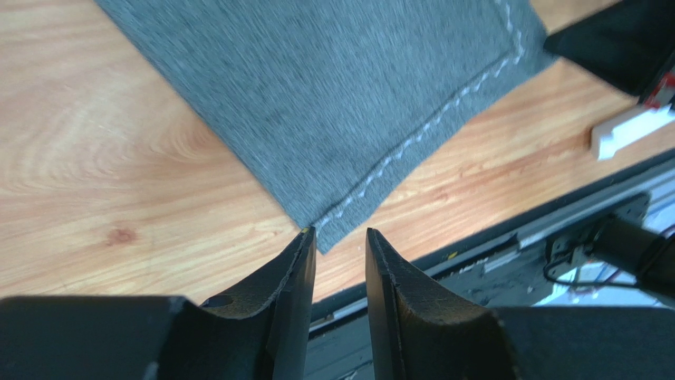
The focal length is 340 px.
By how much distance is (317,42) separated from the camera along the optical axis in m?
0.225

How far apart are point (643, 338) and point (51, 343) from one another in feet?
0.177

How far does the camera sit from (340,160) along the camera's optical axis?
0.855 feet

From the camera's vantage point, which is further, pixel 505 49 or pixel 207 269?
pixel 505 49

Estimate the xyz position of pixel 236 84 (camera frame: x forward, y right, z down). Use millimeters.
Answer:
(210, -65, -67)

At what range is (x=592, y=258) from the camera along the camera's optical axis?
45.9cm

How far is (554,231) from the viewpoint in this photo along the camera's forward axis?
16.63 inches

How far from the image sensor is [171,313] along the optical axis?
3.2 cm

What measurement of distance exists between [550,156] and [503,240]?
0.106 m

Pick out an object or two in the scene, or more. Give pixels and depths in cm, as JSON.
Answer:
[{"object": "napkin", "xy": [349, 103], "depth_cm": 24.9}, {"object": "black rail", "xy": [515, 238], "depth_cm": 40.0}]

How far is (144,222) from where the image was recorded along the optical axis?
219 mm

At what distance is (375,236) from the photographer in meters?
0.135

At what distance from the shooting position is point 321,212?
268 mm

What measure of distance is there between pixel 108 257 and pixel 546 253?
0.462 m

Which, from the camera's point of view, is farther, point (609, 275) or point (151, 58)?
point (609, 275)

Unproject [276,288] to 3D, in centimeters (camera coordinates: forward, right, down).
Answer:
(8.2, -1.6, 2.3)

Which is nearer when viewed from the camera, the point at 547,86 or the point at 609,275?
the point at 547,86

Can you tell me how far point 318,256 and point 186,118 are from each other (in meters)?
0.147
